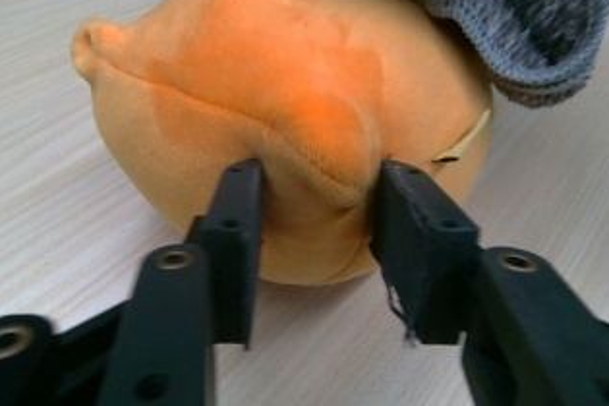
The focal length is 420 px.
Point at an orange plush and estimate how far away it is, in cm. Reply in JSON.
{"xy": [289, 68], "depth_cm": 11.7}
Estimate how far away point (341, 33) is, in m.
0.123
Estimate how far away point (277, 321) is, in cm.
16.0
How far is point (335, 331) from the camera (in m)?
0.159
